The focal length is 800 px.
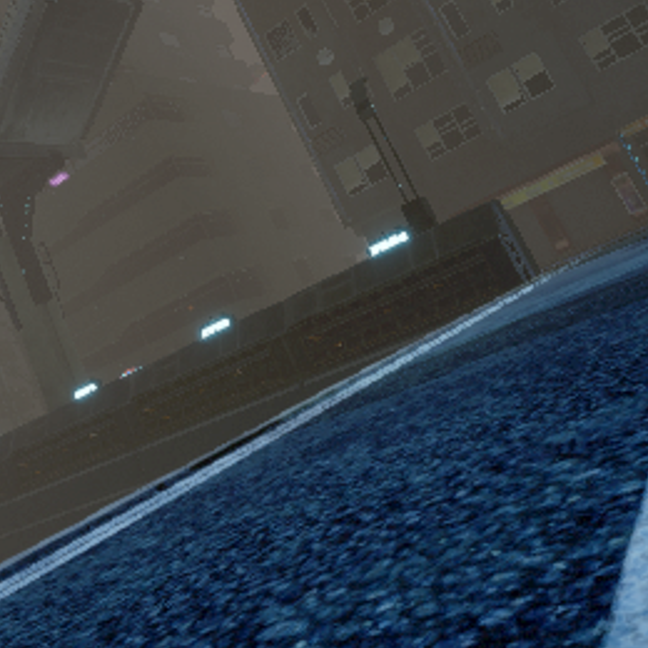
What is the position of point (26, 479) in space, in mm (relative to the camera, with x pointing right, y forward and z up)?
(-10191, 26550, -5303)

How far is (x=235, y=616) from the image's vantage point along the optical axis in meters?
1.87

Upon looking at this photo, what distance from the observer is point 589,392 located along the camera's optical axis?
2.89 metres

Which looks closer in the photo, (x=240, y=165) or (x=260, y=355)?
(x=260, y=355)

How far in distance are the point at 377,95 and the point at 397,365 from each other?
76.8 feet

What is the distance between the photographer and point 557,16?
91.4 feet

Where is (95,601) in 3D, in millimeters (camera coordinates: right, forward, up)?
(-755, 2632, -892)

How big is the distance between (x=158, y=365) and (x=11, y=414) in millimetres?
21172

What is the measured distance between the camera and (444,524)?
1972mm

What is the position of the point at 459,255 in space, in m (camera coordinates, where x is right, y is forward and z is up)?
(2.88, 19.38, 1.68)

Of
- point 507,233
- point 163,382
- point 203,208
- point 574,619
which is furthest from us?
point 203,208

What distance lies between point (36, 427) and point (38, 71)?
1223 centimetres

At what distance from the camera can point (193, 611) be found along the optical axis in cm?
205

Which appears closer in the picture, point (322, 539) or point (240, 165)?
point (322, 539)

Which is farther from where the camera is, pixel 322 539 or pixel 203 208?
pixel 203 208

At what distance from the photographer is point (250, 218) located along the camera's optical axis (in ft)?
126

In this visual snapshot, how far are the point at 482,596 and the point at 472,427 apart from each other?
167 centimetres

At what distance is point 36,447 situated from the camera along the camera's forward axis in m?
26.0

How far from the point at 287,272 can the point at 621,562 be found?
38.2 meters

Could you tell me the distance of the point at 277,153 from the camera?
145ft

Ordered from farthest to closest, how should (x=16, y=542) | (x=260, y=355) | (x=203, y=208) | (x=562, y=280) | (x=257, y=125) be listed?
(x=257, y=125), (x=203, y=208), (x=16, y=542), (x=260, y=355), (x=562, y=280)

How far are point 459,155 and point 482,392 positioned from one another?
27016 millimetres

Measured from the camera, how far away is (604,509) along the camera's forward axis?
1666mm
